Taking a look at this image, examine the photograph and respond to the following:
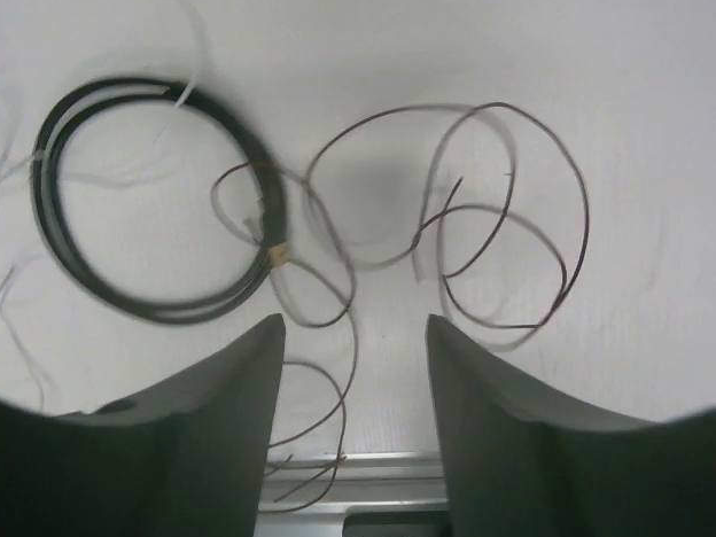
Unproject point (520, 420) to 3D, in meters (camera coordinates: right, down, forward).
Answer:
(0.024, 0.022, 0.065)

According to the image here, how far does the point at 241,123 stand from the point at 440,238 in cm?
13.2

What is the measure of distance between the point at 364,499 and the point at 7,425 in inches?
12.68

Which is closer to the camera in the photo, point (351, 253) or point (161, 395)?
point (161, 395)

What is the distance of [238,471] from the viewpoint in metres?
0.09

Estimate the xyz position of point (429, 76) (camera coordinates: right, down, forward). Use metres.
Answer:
(0.039, -0.104, 0.243)

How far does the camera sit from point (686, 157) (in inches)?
9.60

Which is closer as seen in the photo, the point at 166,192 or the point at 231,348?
the point at 231,348

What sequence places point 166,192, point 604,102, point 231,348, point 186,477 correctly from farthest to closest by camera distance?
1. point 166,192
2. point 604,102
3. point 231,348
4. point 186,477

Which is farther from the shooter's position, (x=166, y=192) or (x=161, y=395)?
(x=166, y=192)

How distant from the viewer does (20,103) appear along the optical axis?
26.3cm

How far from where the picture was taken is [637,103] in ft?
0.78

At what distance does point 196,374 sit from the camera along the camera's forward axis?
0.304 ft

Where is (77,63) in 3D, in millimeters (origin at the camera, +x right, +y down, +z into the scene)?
(-161, -117, 255)

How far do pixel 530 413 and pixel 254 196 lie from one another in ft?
0.74

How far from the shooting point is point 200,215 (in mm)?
272

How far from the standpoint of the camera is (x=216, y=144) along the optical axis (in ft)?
0.86

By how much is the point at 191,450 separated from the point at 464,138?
0.22 meters

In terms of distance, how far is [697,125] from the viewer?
23.9 centimetres

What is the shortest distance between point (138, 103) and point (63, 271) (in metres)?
0.12

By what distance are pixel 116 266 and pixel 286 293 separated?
0.366ft

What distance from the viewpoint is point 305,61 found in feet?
0.81

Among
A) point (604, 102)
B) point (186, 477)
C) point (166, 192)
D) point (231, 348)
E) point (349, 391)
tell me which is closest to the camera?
point (186, 477)
